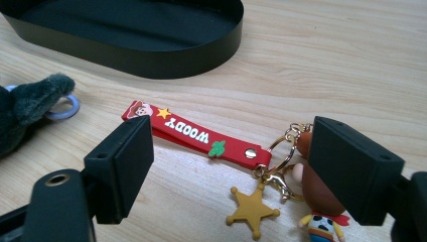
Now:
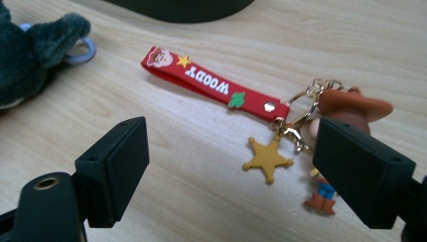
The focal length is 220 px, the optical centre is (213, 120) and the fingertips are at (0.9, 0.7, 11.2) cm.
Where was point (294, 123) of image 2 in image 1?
[276, 169]
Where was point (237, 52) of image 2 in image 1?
[217, 103]
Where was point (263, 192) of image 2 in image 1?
out of view
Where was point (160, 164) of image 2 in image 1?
[136, 223]
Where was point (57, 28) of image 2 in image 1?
[41, 87]
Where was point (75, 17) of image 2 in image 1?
[60, 77]
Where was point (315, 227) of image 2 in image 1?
out of view
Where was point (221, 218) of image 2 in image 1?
out of view
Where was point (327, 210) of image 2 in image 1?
out of view
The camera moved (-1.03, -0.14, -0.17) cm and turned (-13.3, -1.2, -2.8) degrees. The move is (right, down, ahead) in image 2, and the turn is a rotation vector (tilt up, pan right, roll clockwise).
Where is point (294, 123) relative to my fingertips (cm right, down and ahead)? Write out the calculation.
Same point in image 1: (276, 169)
Lens distortion: small
Corrected for the turn = (276, 169) rotated by (13.3, 1.2, 2.8) degrees = (278, 120)
Disparity in x = 278 − 294 = -16 px
Pixels from centre = 278 − 213 = 65 px
Depth = (focal length × move right − pixels from centre × move ahead) ÷ disparity = (220 × (-1.03) − 65 × (-0.17)) ÷ (-16) = (-226.6 − (-11.05)) ÷ (-16) = -215.55 ÷ (-16) = 13.5 cm
Right of the camera = (x − centre x) × depth ÷ focal length = (294 − 213) × 13.5 ÷ 220 = 5.0 cm
Down from the camera = (y − centre y) × depth ÷ focal length = (123 − 120) × 13.5 ÷ 220 = 0.2 cm
From the fingertips = (right, down, depth) − fingertips = (5.0, 0.2, 13.5) − (0.9, 0.7, 11.2) = (4.1, -0.5, 2.3) cm
Would closing now pinch that exact spot? no
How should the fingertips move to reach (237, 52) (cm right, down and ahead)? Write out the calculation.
Same point in image 1: (217, 103)
Lens distortion: small
Corrected for the turn = (217, 103) rotated by (13.3, 1.2, 2.8) degrees = (224, 50)
Disparity in x = 224 − 237 = -13 px
Pixels from centre = 224 − 213 = 11 px
Depth = (focal length × move right − pixels from centre × move ahead) ÷ disparity = (220 × (-1.03) − 11 × (-0.17)) ÷ (-13) = (-226.6 − (-1.87)) ÷ (-13) = -224.73 ÷ (-13) = 17.3 cm
Right of the camera = (x − centre x) × depth ÷ focal length = (237 − 213) × 17.3 ÷ 220 = 1.9 cm
Down from the camera = (y − centre y) × depth ÷ focal length = (52 − 120) × 17.3 ÷ 220 = -5.3 cm
From the fingertips = (right, down, depth) − fingertips = (1.9, -5.3, 17.3) − (0.9, 0.7, 11.2) = (1.0, -6.0, 6.1) cm
Would closing now pinch that exact spot? no
